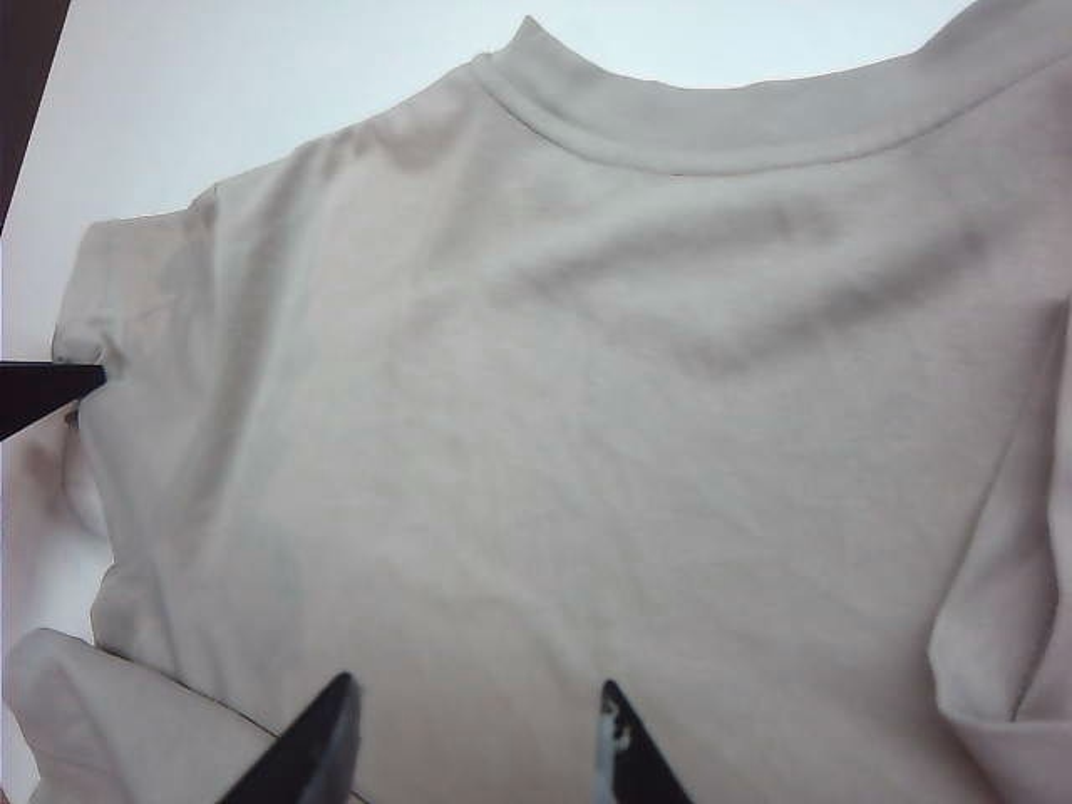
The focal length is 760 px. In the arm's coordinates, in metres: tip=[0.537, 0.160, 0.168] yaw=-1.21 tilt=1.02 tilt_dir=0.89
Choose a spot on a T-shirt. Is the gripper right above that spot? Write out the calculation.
T-shirt: at (588, 384)
Where the gripper would land: (823, 667)
Gap right in the picture ≈ -0.066 m
Gap up in the picture ≈ 0.080 m
Picture right, in the arm's axes = (cos(yaw), sin(yaw)) = (cos(-1.21), sin(-1.21)) = (0.353, -0.936)
Picture up, in the arm's axes = (-sin(yaw), cos(yaw)) = (0.936, 0.353)
Move = gap right × picture right + gap up × picture up = -0.066 × (0.353, -0.936) + 0.080 × (0.936, 0.353) = (0.052, 0.090) m
New position = tip + move = (0.537, 0.160) + (0.052, 0.090) = (0.589, 0.250) m
Length of the move = √(0.052² + 0.090²) = 0.104 m
Lined up (within 0.02 m)? 0.104 ≥ 0.02, so no
